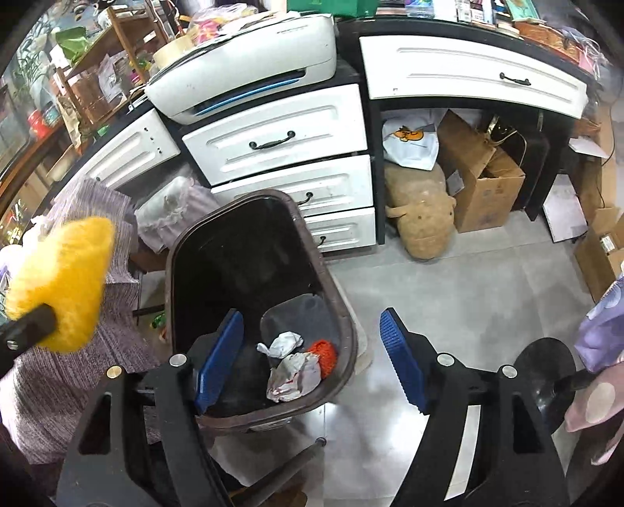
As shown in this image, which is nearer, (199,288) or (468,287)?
(199,288)

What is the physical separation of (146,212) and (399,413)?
0.991m

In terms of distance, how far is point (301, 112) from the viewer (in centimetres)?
45.6

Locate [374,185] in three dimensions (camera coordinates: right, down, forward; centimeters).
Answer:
(16.9, -18.5, 62.8)

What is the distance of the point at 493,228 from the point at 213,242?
100.3 centimetres

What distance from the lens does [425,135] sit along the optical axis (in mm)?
661

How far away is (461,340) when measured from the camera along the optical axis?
2.002 feet

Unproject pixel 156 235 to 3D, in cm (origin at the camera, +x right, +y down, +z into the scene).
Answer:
(-54.2, -6.0, 70.6)

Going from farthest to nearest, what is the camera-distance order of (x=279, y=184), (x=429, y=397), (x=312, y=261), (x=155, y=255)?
(x=155, y=255), (x=279, y=184), (x=312, y=261), (x=429, y=397)

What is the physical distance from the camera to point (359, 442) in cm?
51.9

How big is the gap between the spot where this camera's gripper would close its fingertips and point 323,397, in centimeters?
9.3

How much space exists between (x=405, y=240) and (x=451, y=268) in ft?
0.701

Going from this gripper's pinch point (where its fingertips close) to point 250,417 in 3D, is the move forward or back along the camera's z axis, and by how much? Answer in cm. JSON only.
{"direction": "forward", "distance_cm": 4.1}

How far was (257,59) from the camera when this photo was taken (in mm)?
324

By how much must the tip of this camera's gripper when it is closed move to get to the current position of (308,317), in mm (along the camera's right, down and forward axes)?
(-11, 112, 409)

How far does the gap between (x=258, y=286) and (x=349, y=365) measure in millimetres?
343

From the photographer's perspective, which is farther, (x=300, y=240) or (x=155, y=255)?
(x=155, y=255)

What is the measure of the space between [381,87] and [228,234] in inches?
16.77

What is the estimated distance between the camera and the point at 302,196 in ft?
2.086

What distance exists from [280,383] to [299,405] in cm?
26.6

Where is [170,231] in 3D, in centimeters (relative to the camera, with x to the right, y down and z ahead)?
(-46.3, -7.1, 68.0)

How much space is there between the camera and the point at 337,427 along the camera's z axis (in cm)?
56.2

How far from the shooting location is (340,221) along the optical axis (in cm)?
70.5

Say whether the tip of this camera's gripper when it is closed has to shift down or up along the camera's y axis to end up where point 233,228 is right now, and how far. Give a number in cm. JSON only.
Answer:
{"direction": "up", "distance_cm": 7.6}

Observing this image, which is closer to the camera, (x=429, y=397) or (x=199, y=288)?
(x=429, y=397)

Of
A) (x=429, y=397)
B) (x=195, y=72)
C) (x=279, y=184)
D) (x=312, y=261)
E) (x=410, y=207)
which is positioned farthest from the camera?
(x=410, y=207)

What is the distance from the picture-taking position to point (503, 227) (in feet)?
2.540
